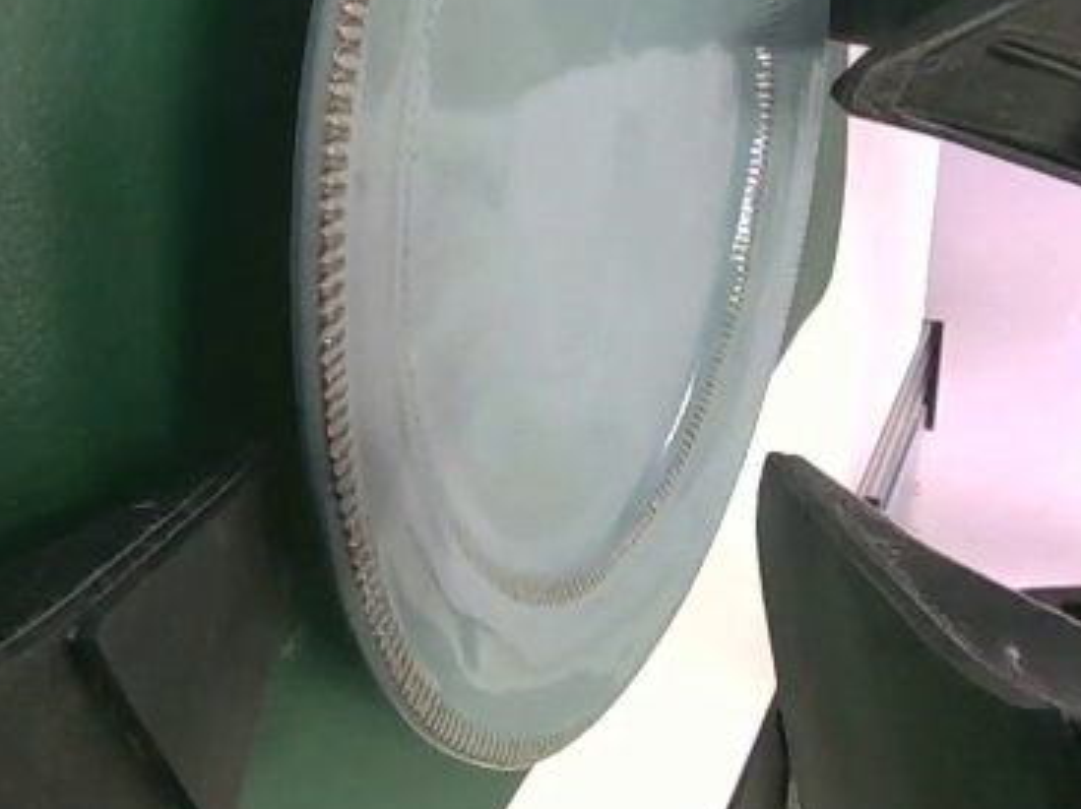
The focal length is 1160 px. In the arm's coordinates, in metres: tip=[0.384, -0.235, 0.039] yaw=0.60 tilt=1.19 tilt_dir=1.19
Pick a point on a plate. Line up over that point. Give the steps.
Plate: at (568, 81)
Spot straight below the gripper: (395, 440)
Error right in the image ~ 0.069 m
Error up in the image ~ 0.040 m
Image right, in the arm's axes = (cos(yaw), sin(yaw)) = (cos(0.60), sin(0.60)) = (0.825, 0.565)
Image up, in the arm's axes = (-sin(yaw), cos(yaw)) = (-0.565, 0.825)
Move = error right * image right + error up * image up = 0.069 * (0.825, 0.565) + 0.040 * (-0.565, 0.825) = (0.034, 0.072) m
Target = tip + move = (0.384, -0.235) + (0.034, 0.072) = (0.418, -0.163) m
Distance to move = sqrt(0.034**2 + 0.072**2) = 0.080 m
Lined up already (within 0.02 m)? 0.080 >= 0.02, so no
